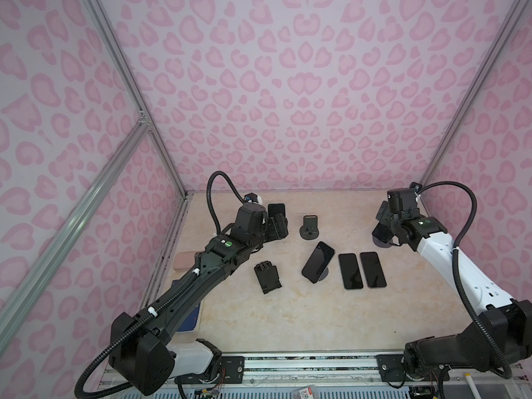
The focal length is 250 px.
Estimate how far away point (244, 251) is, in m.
0.561
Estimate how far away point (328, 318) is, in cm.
84.9
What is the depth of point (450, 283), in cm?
50.3
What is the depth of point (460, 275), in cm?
47.0
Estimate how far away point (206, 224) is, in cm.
111.2
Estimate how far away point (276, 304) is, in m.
0.878
